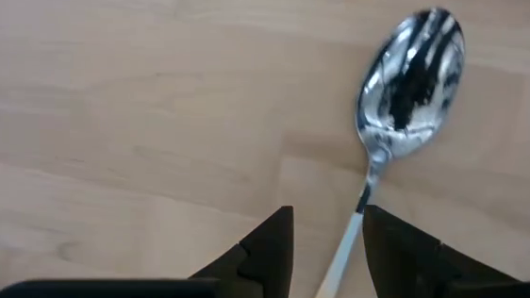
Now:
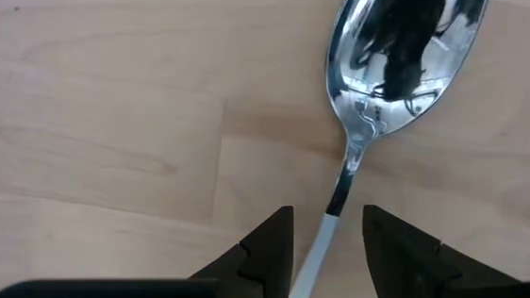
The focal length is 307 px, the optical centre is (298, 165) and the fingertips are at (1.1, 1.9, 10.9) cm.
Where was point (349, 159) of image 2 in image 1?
[371, 174]
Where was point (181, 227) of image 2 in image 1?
[247, 220]
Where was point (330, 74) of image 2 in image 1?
[358, 114]
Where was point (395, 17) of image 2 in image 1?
[401, 78]
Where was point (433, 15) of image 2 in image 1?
[431, 76]
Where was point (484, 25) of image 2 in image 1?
[463, 83]
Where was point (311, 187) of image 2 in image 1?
[344, 194]
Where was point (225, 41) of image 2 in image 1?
[287, 93]
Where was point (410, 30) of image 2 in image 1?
[412, 87]
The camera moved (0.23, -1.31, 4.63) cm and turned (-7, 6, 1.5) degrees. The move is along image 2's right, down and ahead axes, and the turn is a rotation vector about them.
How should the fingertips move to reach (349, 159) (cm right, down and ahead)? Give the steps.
Match in image 1: (371, 174)
Lens distortion: small
Without the rotation = (371, 174) rotated by (7, -6, -1.5) degrees = (338, 135)
Parallax in y = 135 − 159 = -24 px
Pixels from centre = 135 − 165 = -30 px
Depth = (focal length × move down − pixels from centre × move ahead) ÷ parallax = (307 × (-1.31) − (-30) × 4.63) ÷ (-24) = (-402.17 − (-138.9)) ÷ (-24) = -263.27 ÷ (-24) = 11.0 cm
Right of the camera = (x − centre x) × depth ÷ focal length = (349 − 298) × 11.0 ÷ 307 = 1.8 cm
Down from the camera = (y − centre y) × depth ÷ focal length = (159 − 165) × 11.0 ÷ 307 = -0.2 cm
Offset = (right, down, depth) − fingertips = (1.8, -0.2, 11.0) − (1.1, 1.9, 10.9) = (0.7, -2.1, 0.1) cm
Would closing now pinch that exact spot? no
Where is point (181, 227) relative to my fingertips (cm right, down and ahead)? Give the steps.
Match in image 1: (247, 220)
Lens distortion: small
Without the rotation = (247, 220) rotated by (7, -6, -1.5) degrees = (215, 184)
Parallax in y = 184 − 227 = -43 px
Pixels from centre = 184 − 165 = 19 px
Depth = (focal length × move down − pixels from centre × move ahead) ÷ parallax = (307 × (-1.31) − 19 × 4.63) ÷ (-43) = (-402.17 − 87.97) ÷ (-43) = -490.14 ÷ (-43) = 11.4 cm
Right of the camera = (x − centre x) × depth ÷ focal length = (181 − 298) × 11.4 ÷ 307 = -4.3 cm
Down from the camera = (y − centre y) × depth ÷ focal length = (227 − 165) × 11.4 ÷ 307 = 2.3 cm
Offset = (right, down, depth) − fingertips = (-4.3, 2.3, 11.4) − (1.1, 1.9, 10.9) = (-5.4, 0.4, 0.5) cm
Would closing now pinch that exact spot? no
